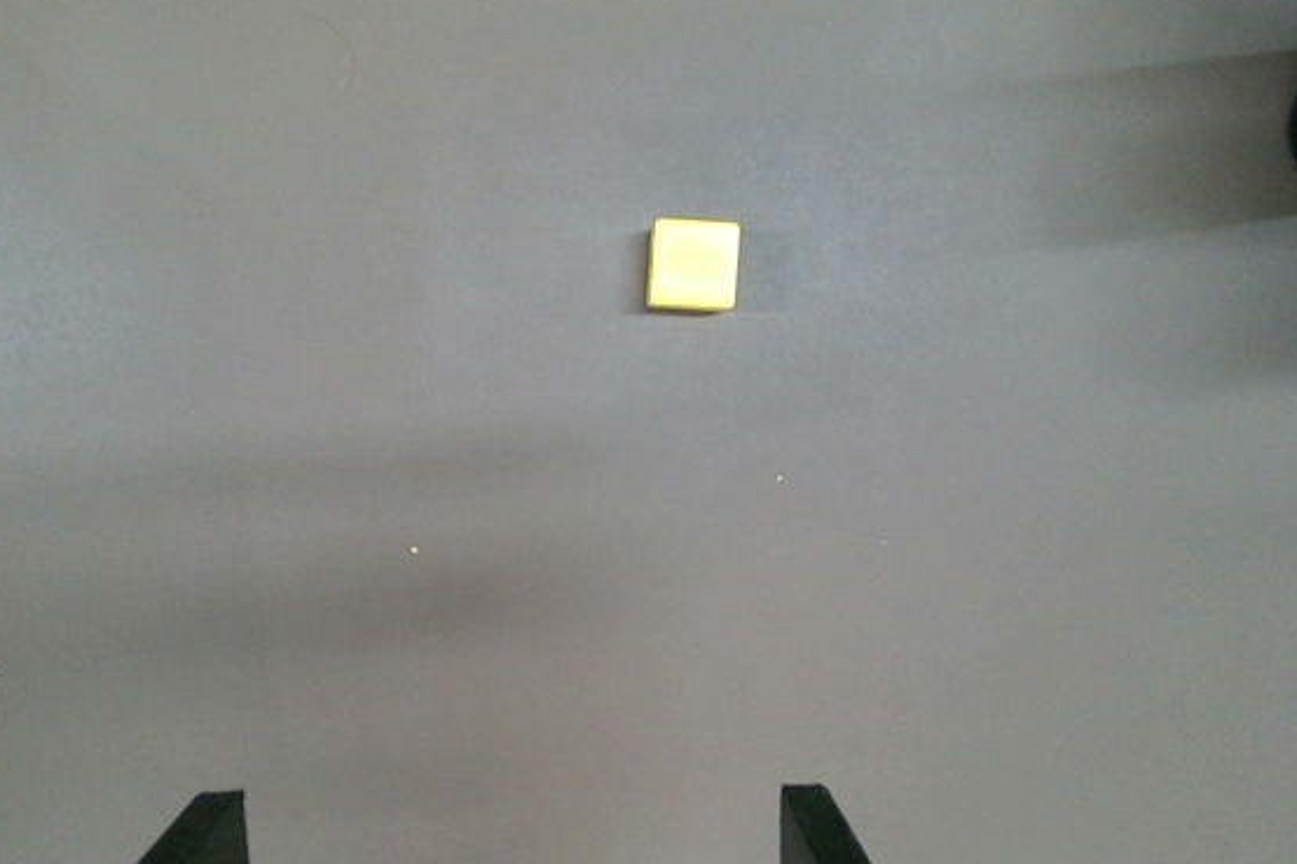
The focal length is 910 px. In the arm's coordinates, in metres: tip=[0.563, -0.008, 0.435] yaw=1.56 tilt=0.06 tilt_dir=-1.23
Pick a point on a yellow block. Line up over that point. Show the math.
Yellow block: pixel (691, 265)
Spot straight below the gripper: (589, 474)
Gap right in the picture ≈ 0.062 m
Gap up in the picture ≈ 0.129 m
Picture right, in the arm's axes = (cos(yaw), sin(yaw)) = (cos(1.56), sin(1.56)) = (0.011, 1.000)
Picture up, in the arm's axes = (-sin(yaw), cos(yaw)) = (-1.000, 0.011)
Move = gap right × picture right + gap up × picture up = 0.062 × (0.011, 1.000) + 0.129 × (-1.000, 0.011) = (-0.128, 0.063) m
New position = tip + move = (0.563, -0.008) + (-0.128, 0.063) = (0.435, 0.055) m
Distance to move = √((-0.128)² + 0.063²) = 0.143 m
Lined up to begin with (within 0.02 m)? 0.143 ≥ 0.02, so no
